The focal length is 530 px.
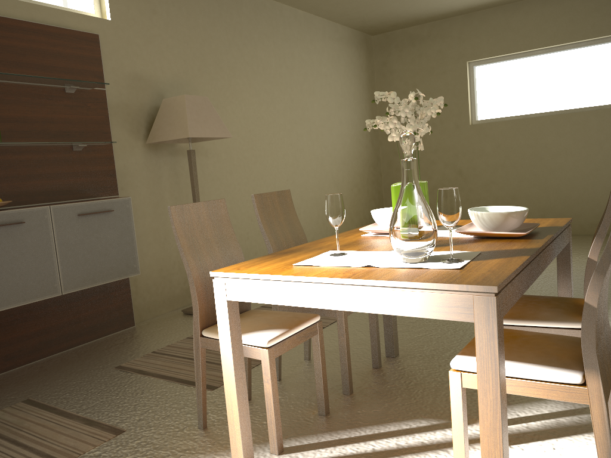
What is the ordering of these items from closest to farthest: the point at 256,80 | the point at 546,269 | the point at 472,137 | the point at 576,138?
the point at 546,269, the point at 256,80, the point at 576,138, the point at 472,137

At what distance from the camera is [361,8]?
642 centimetres

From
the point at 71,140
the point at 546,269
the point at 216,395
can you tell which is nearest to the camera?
the point at 216,395

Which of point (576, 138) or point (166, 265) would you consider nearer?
point (166, 265)

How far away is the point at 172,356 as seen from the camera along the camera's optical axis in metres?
3.40

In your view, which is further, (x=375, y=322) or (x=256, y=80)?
(x=256, y=80)

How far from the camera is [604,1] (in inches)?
244

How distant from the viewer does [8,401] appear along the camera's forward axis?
9.53ft

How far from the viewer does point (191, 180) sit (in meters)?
4.37

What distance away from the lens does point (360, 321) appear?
12.5 ft

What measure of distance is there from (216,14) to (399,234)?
414 centimetres

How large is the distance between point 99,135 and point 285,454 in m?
2.84

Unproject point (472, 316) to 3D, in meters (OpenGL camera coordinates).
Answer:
(0.44, -0.23, -1.40)

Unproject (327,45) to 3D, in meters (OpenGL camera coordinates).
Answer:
(0.29, 2.35, -6.78)

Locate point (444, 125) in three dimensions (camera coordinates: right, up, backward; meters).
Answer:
(1.95, 1.45, -7.44)

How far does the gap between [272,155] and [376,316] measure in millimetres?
3248

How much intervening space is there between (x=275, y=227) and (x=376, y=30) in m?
5.57

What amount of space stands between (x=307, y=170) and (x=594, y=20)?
3838 millimetres

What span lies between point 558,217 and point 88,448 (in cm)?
624

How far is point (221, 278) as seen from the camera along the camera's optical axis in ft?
6.19

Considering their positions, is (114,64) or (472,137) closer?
(114,64)

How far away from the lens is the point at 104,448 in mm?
2292

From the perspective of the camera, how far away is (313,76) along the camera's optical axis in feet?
21.3
